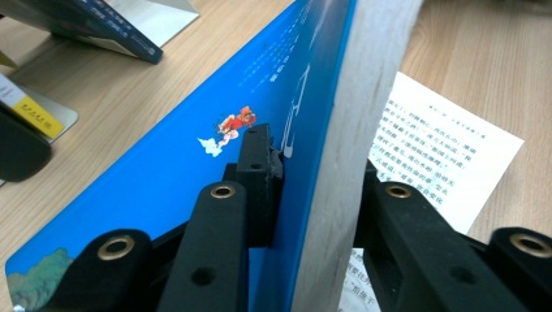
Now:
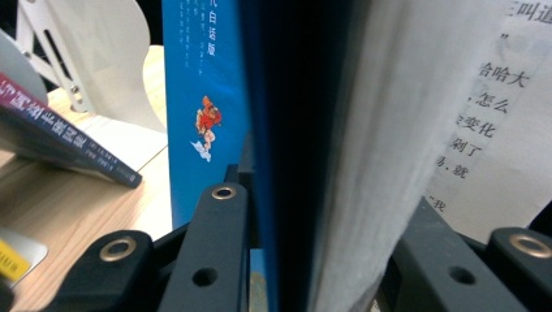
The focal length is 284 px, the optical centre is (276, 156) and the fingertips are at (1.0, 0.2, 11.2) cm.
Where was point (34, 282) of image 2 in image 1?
[68, 141]
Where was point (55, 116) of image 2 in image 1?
out of view
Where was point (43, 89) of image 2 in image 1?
out of view
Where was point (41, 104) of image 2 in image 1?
out of view
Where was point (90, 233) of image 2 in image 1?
[114, 104]
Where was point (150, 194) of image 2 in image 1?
[171, 68]
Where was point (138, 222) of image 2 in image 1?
[158, 95]
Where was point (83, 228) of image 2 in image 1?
[109, 98]
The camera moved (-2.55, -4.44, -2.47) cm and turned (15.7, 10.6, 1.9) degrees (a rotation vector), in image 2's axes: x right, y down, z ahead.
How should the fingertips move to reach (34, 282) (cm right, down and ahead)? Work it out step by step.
Same point in image 1: (68, 141)
Lens distortion: small
With the camera's turn undone = (68, 141) rotated by (-15.7, -10.6, -1.9) degrees = (-34, 234)
Disparity in x = -34 - 34 = -68 px
Pixels from centre = -34 - 276 = -310 px
Depth = (focal length * move right - pixels from centre * move ahead) / disparity = (284 * (-2.55) - (-310) * (-2.47)) / (-68) = (-724.2 - 765.7) / (-68) = -1489.9 / (-68) = 21.9 cm
Right of the camera ~ -18.8 cm
Down from the camera ~ 9.9 cm
From the fingertips = (right, down, depth) - fingertips = (-18.8, 9.9, 21.9) - (1.0, 0.2, 11.2) = (-19.8, 9.7, 10.7) cm
Would closing now pinch that exact spot? no
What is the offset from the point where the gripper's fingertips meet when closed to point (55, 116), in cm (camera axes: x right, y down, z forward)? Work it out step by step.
Same point in image 1: out of view, so can't triangulate
Depth ~ 19.4 cm
Right of the camera ~ -15.3 cm
Down from the camera ~ -2.8 cm
From the fingertips = (right, down, depth) - fingertips = (-15.3, -2.8, 19.4) - (1.0, 0.2, 11.2) = (-16.3, -3.0, 8.2) cm
Would closing now pinch that exact spot? no
